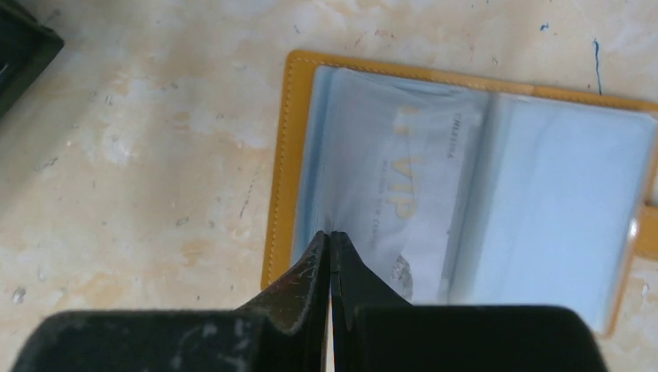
In this photo, does point (523, 25) lie less than 0.09 meters from the point the shot was taken from? (yes/no) -> no
In this photo, does point (280, 141) lie less than 0.2 meters from the point the shot was taken from? (yes/no) -> yes
In this photo, does point (576, 246) lie less than 0.08 meters from the point the shot was taken from? (yes/no) -> no
